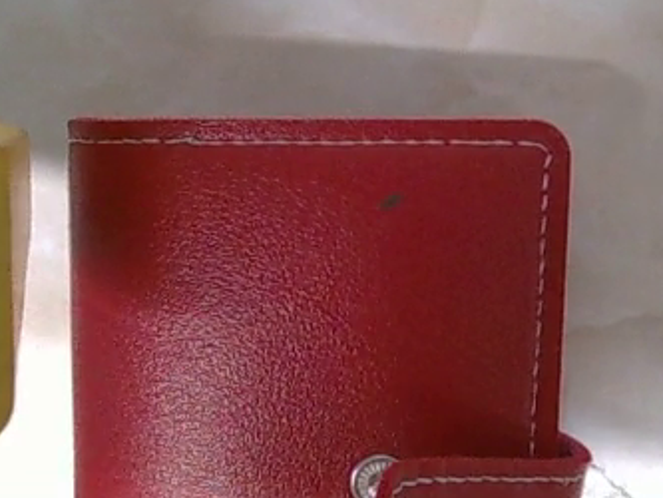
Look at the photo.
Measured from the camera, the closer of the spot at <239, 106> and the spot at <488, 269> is the spot at <488, 269>.
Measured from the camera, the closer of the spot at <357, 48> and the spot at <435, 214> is the spot at <435, 214>.
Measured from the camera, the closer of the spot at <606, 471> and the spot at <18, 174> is the spot at <18, 174>.
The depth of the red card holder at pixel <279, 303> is 98 mm.
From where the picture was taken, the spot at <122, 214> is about 100 mm away.
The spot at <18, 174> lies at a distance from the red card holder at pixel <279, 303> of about 33 mm.
